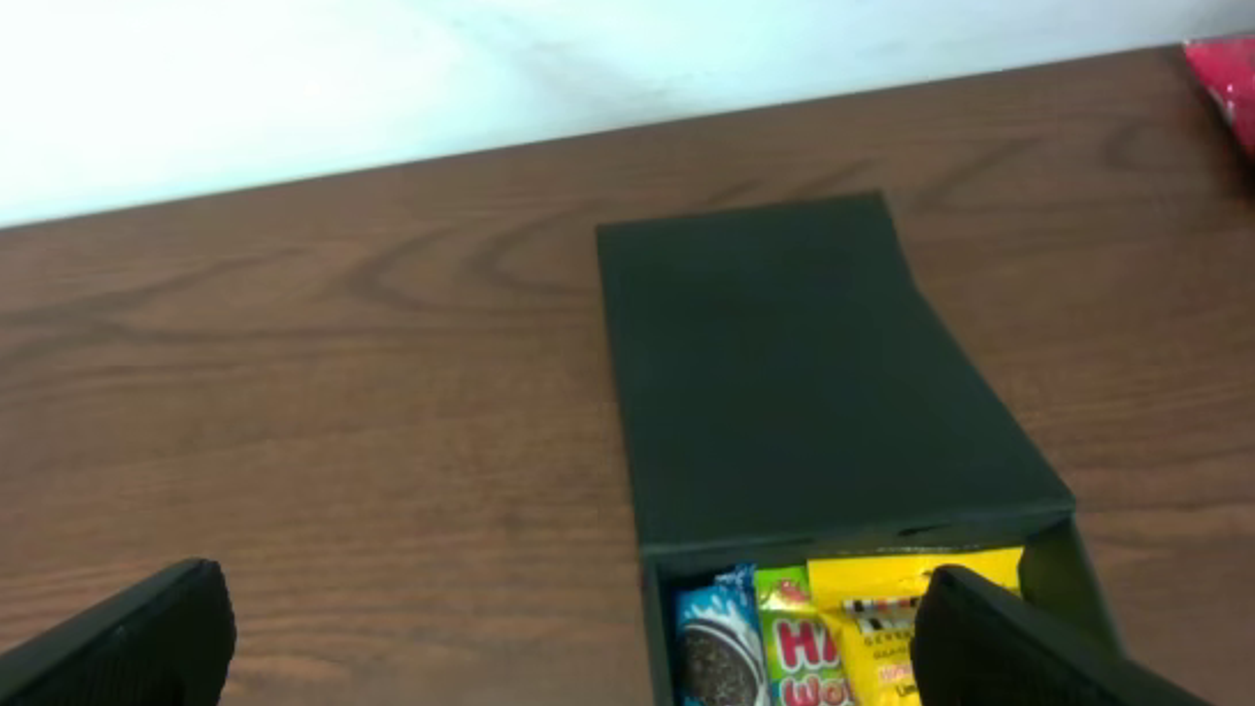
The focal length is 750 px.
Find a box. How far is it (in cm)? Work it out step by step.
Pixel: (828, 442)
Edge pixels: (632, 488), (1026, 438)
Apparent size = √((1026 − 632)² + (488 − 438)²) = 397 px
Actual size ≈ 19.7 cm
Depth = focal length × actual size / apparent size = 750 × 19.7 / 397 = 37.2 cm
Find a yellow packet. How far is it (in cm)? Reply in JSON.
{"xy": [869, 589], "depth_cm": 36.4}
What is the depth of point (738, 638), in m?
0.356
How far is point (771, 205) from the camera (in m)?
0.522
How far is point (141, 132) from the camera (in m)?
0.549
